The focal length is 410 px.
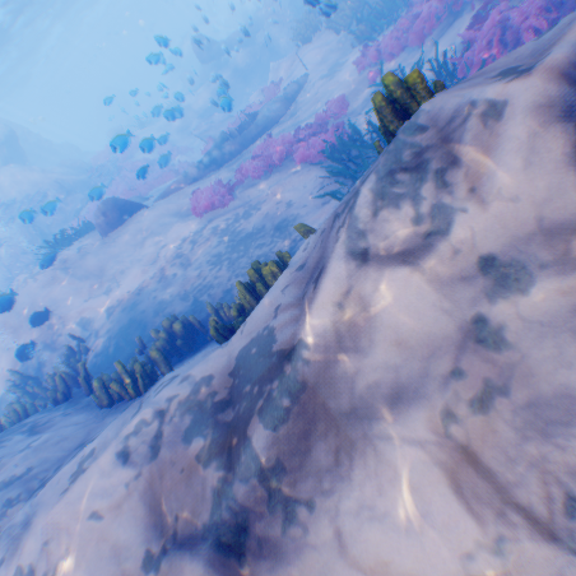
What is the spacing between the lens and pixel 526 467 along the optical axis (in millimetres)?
2020

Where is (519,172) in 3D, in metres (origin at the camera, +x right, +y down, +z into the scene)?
(1.21, -0.61, 2.17)

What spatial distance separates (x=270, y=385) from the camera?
8.96 feet

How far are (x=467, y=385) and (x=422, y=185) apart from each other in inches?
45.5

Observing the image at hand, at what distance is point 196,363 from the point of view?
13.2 feet

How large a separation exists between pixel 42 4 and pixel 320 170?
35.7 metres

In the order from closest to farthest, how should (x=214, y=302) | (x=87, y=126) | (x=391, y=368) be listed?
(x=391, y=368) → (x=214, y=302) → (x=87, y=126)

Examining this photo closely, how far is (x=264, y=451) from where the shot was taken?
2.52 metres

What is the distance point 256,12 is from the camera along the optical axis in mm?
27144

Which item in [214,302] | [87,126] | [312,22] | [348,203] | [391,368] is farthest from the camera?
[87,126]

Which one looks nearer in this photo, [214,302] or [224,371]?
[224,371]

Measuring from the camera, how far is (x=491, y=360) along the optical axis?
6.97 ft

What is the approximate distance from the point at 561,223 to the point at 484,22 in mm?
9001

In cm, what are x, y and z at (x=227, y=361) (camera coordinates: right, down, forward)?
(-53, 62, 354)

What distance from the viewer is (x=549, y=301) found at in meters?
2.07

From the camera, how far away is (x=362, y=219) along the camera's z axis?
8.40 ft

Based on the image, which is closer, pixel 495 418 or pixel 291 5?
pixel 495 418

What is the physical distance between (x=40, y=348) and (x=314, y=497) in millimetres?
11815

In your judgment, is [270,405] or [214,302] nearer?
[270,405]

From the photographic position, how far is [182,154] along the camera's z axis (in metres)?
25.4

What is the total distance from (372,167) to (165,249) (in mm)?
9574

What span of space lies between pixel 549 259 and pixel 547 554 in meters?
1.37

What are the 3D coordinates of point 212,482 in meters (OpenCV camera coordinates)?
(-0.49, 1.25, 2.68)
